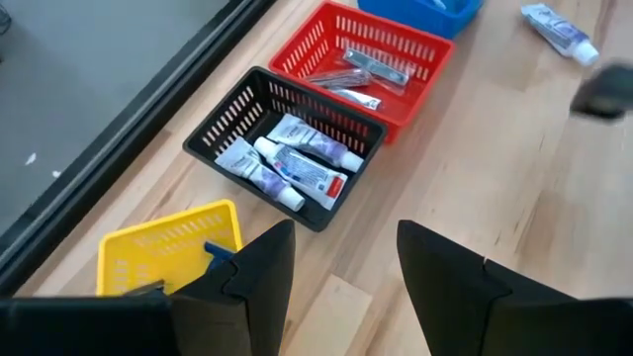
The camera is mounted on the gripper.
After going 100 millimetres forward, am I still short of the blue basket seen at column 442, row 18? Yes.
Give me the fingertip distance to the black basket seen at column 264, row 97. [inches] 10.5 inches.
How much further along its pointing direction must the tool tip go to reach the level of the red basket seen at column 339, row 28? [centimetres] 30.4 centimetres.
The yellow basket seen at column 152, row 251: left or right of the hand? Left.
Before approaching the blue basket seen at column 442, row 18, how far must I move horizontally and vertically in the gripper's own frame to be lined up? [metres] 0.117 metres to the right, 0.102 metres up.
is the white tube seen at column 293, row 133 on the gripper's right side No.
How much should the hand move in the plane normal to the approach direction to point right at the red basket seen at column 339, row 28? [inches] 0.5 inches to the right, 3.7 inches up.
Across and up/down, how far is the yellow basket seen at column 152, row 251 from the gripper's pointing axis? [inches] 6.1 inches to the left, 3.8 inches down.
